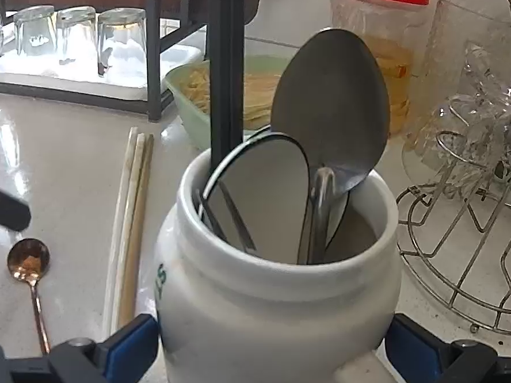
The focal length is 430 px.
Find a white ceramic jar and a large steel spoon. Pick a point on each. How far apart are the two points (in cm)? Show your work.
White ceramic jar: at (258, 337), depth: about 9.6 cm
Large steel spoon: at (331, 107), depth: about 11.0 cm
Offset in the image plane: about 6.1 cm
Depth offset = 11.0 - 9.6 = 1.4 cm
Total distance = sqrt(offset in the image plane^2 + depth offset^2) = sqrt(6.1^2 + 1.4^2) = 6.3 cm
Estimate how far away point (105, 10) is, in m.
0.428
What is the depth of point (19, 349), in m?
0.201
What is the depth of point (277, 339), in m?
0.095
